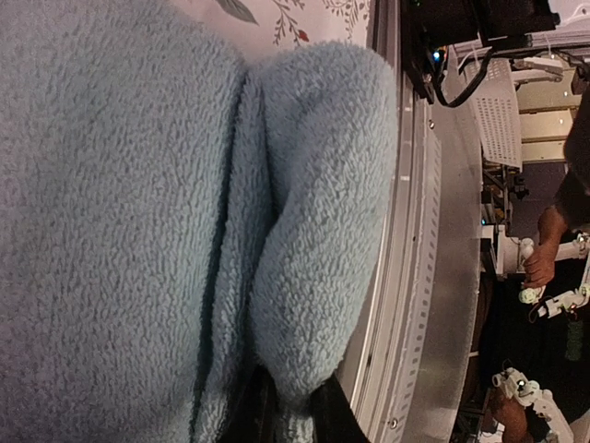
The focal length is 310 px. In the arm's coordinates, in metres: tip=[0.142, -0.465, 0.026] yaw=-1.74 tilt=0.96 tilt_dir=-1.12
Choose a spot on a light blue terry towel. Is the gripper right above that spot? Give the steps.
Light blue terry towel: pixel (138, 138)
Spot straight below the gripper: (276, 370)
Gap right in the image ≈ -0.047 m
Gap up in the image ≈ 0.069 m
Image right, in the arm's axes = (cos(yaw), sin(yaw)) = (cos(-1.74), sin(-1.74)) = (-0.168, -0.986)
Image up, in the arm's axes = (-sin(yaw), cos(yaw)) = (0.986, -0.168)
Move = gap right · image right + gap up · image up = -0.047 · (-0.168, -0.986) + 0.069 · (0.986, -0.168) = (0.076, 0.035) m
Target = tip + move = (0.142, -0.465) + (0.076, 0.035) = (0.218, -0.430) m
Length of the move = √(0.076² + 0.035²) = 0.084 m
Lined up (within 0.02 m)? 0.084 ≥ 0.02, so no
